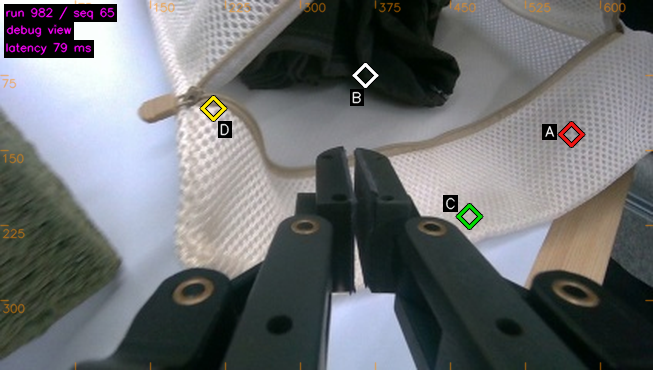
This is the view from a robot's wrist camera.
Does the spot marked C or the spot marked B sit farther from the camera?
the spot marked B
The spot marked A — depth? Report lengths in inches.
8.7 inches
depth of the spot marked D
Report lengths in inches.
5.3 inches
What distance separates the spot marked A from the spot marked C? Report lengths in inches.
3.7 inches
